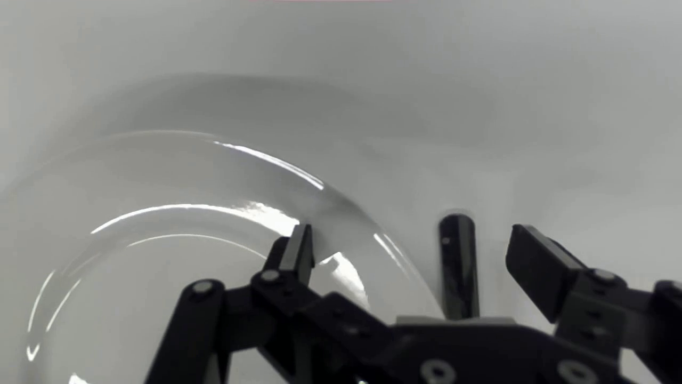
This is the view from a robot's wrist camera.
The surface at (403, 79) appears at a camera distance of 0.17 metres.
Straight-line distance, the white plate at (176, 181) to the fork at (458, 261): 0.14 metres.
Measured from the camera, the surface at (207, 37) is 0.18 metres away.
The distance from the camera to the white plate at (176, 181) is 0.18 metres.
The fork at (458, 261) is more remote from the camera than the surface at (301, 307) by 0.07 metres.
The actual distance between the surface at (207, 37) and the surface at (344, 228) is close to 0.11 metres.
